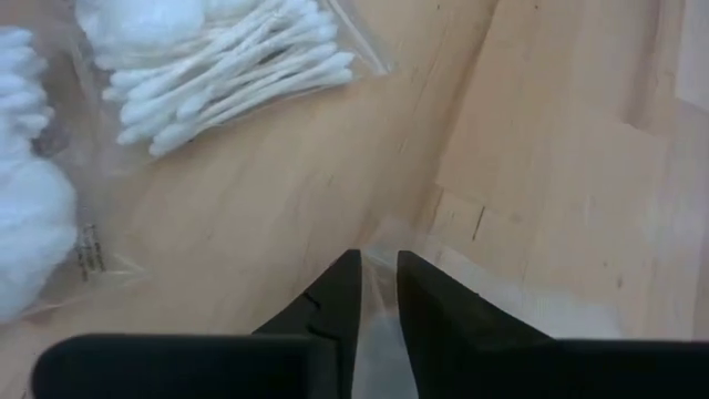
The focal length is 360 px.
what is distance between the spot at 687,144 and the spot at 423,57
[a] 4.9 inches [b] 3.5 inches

a

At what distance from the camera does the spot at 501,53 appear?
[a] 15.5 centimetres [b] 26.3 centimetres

a

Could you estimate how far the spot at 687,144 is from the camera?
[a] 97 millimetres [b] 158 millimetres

b

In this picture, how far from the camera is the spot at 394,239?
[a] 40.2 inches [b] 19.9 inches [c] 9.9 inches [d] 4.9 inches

d

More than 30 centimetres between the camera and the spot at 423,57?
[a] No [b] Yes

a

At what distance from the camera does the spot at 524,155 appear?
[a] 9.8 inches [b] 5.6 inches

b

